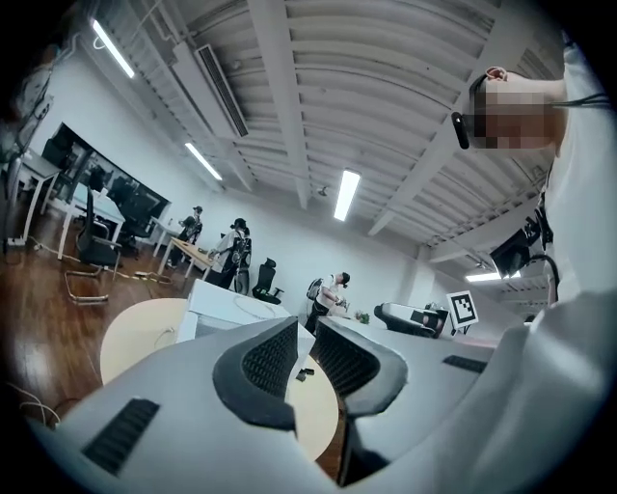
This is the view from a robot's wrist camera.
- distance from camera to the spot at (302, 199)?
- Roughly 3.2 m.
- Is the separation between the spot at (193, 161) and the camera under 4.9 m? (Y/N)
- Y.
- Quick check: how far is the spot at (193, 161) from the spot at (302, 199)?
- Roughly 2.9 m.
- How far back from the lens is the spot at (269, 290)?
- Roughly 3.0 m.
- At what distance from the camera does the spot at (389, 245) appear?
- Roughly 3.3 m.
